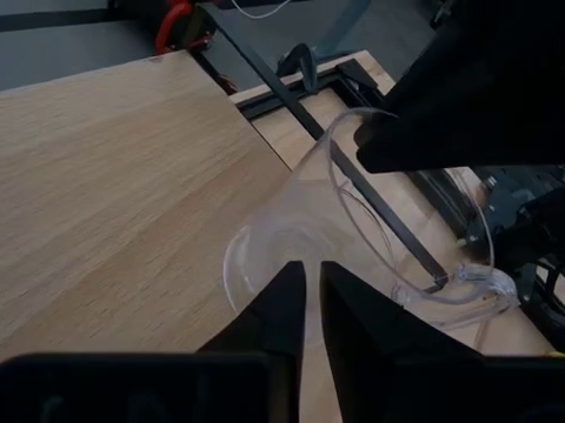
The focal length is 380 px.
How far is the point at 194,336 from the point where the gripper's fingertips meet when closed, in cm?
6.6

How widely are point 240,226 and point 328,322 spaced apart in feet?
0.334

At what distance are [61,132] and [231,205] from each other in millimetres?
80

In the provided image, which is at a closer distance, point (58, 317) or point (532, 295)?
point (58, 317)

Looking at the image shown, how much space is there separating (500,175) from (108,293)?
2.339 feet

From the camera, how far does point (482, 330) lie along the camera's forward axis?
0.496m

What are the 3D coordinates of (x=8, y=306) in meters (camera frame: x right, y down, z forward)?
(-0.090, 0.031, 0.123)

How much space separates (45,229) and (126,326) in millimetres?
47

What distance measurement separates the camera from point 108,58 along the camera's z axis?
1.525 metres

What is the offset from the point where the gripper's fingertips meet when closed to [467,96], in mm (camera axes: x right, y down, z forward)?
(49, -56, 11)

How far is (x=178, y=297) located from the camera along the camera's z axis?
0.502 feet

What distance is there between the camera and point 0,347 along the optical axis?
11.7 cm

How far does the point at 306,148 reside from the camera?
478 mm

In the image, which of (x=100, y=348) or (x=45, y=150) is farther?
(x=45, y=150)

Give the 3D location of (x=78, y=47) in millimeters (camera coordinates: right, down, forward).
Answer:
(-794, -638, 1469)

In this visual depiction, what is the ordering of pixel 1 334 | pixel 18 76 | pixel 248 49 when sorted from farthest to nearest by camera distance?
pixel 18 76, pixel 248 49, pixel 1 334

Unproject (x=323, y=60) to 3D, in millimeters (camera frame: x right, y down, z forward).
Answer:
(63, -235, 594)

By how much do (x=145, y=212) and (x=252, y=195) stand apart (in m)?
0.056

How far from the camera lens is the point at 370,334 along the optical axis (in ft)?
0.210

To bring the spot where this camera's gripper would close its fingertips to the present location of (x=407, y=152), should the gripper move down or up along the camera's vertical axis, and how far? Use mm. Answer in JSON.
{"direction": "up", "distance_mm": 42}

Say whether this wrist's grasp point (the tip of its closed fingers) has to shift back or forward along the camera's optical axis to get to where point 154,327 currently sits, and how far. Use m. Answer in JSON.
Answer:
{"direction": "forward", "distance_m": 0.034}

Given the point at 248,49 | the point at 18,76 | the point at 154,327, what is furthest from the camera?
the point at 18,76

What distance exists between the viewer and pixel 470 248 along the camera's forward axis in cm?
56.8

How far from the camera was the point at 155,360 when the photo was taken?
0.035 m

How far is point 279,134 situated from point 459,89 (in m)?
0.344

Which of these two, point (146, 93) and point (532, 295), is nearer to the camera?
point (146, 93)

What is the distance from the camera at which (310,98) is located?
541 mm
